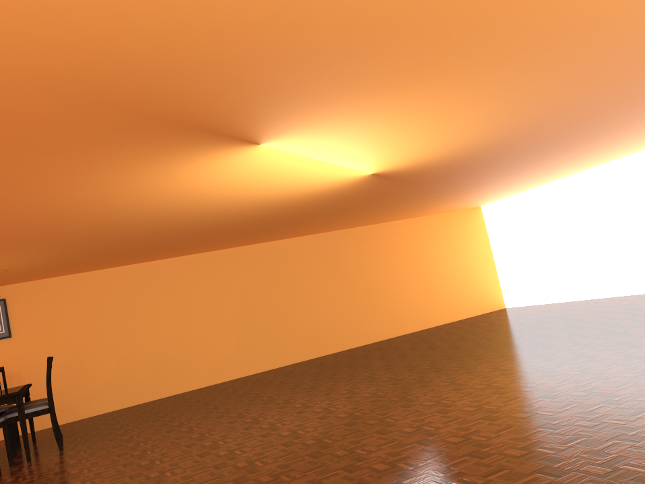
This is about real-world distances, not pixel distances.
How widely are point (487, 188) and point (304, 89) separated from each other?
5.47 m

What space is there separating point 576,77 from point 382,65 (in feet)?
4.83

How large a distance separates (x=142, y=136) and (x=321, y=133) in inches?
41.0

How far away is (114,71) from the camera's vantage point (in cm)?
205

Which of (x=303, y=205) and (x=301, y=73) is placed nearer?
(x=301, y=73)

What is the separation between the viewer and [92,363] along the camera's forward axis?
7201 millimetres

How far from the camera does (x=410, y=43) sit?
7.78 ft

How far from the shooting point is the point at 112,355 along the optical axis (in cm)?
730

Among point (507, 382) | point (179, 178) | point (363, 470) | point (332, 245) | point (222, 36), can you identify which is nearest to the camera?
point (222, 36)

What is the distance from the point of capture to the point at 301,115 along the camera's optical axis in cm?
299

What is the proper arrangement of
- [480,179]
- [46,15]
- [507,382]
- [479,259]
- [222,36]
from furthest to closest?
1. [479,259]
2. [480,179]
3. [507,382]
4. [222,36]
5. [46,15]

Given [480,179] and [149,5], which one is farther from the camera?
[480,179]

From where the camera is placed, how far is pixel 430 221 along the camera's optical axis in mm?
9512

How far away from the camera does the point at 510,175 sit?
6906mm

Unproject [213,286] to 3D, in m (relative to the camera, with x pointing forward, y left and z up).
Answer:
(7.94, 1.45, -0.59)

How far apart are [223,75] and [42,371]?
232 inches

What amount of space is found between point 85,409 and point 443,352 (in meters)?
4.25

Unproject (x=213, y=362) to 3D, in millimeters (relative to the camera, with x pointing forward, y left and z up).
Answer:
(7775, 1414, -1562)

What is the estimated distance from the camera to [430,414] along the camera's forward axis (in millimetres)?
3523

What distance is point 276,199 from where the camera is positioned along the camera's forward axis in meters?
5.20

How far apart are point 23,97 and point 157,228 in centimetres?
328

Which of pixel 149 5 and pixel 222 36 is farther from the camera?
pixel 222 36

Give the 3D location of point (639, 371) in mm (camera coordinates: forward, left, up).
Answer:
(3473, -1838, -750)
